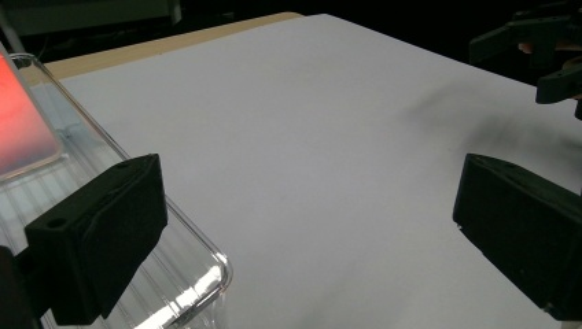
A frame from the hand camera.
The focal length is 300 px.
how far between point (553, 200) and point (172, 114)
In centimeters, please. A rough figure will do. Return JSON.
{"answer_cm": 32}
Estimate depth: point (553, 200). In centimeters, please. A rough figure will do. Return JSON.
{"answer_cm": 7}
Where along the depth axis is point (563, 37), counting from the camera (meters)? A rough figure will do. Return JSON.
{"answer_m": 0.28}
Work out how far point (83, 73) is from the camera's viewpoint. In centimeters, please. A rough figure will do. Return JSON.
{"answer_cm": 40}
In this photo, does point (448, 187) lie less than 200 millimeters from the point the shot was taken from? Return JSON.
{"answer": false}
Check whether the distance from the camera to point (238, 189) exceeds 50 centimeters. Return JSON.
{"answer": false}
